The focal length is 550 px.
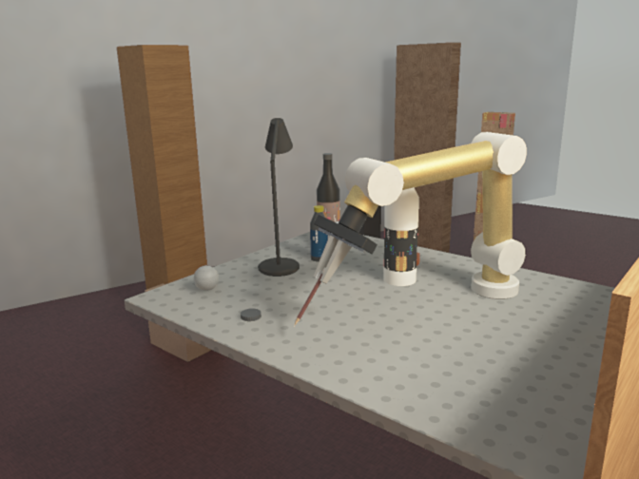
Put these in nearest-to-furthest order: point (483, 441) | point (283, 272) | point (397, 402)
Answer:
point (483, 441) → point (397, 402) → point (283, 272)

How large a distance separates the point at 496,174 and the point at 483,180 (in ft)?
0.132

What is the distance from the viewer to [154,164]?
2807 mm

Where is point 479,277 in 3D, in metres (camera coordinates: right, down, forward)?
(0.413, 0.099, 1.420)

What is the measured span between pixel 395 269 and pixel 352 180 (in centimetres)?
37.5

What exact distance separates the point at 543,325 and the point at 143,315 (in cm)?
95.5

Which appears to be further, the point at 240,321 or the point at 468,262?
the point at 468,262

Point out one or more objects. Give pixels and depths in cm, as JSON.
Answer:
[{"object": "bottle", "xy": [317, 236], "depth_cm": 163.4}, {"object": "ball", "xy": [205, 277], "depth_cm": 142.2}, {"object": "cap", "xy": [250, 315], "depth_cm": 128.6}]

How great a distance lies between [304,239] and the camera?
1868 millimetres

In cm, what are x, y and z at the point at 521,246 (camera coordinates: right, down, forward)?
(49.7, 1.8, 135.9)

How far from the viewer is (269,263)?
159.8cm

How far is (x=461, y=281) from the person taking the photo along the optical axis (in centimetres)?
148.9

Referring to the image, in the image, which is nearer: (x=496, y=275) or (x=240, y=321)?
(x=240, y=321)

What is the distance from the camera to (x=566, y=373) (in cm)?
104.9

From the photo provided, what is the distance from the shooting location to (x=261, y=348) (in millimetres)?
1156

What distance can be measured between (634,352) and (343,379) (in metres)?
0.492

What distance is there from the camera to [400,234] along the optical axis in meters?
1.424

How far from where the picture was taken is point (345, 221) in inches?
45.45
